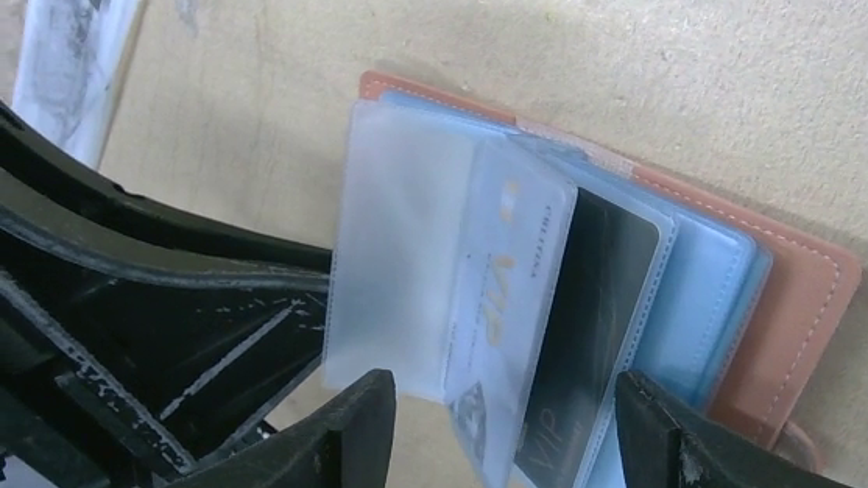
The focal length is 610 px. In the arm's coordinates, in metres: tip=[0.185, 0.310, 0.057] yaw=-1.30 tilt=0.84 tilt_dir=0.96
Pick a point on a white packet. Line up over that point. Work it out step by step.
White packet: at (70, 28)
Where the gripper would land: (558, 353)
Error right in the picture ≈ -0.282 m
Error up in the picture ≈ 0.110 m
Picture right, in the arm's axes = (cos(yaw), sin(yaw)) = (cos(-1.30), sin(-1.30)) = (0.267, -0.964)
Picture up, in the arm's axes = (-sin(yaw), cos(yaw)) = (0.964, 0.267)
Move = error right * picture right + error up * picture up = -0.282 * (0.267, -0.964) + 0.110 * (0.964, 0.267) = (0.031, 0.301) m
Goal = tip + move = (0.185, 0.310) + (0.031, 0.301) = (0.216, 0.611) m
Length of the move = sqrt(0.031^2 + 0.301^2) = 0.303 m
Already lined up (within 0.02 m)? 0.303 >= 0.02, so no
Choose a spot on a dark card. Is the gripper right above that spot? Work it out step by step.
Dark card: at (592, 340)
Where the gripper would land: (558, 353)
Error right in the picture ≈ 0.012 m
Error up in the picture ≈ 0.006 m
Picture right, in the arm's axes = (cos(yaw), sin(yaw)) = (cos(-1.30), sin(-1.30)) = (0.267, -0.964)
Picture up, in the arm's axes = (-sin(yaw), cos(yaw)) = (0.964, 0.267)
Move = error right * picture right + error up * picture up = 0.012 * (0.267, -0.964) + 0.006 * (0.964, 0.267) = (0.009, -0.010) m
Goal = tip + move = (0.185, 0.310) + (0.009, -0.010) = (0.194, 0.300) m
Length of the move = sqrt(0.009^2 + (-0.010)^2) = 0.013 m
Lined up (within 0.02 m)? 0.013 < 0.02, so yes
